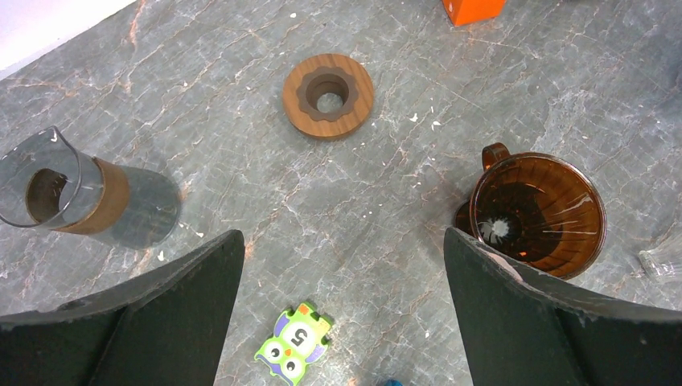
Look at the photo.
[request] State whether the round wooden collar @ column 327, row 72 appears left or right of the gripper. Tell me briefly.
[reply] Easy: left.
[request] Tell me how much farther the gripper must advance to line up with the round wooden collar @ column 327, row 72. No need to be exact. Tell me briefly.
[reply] Approx. 10 in.
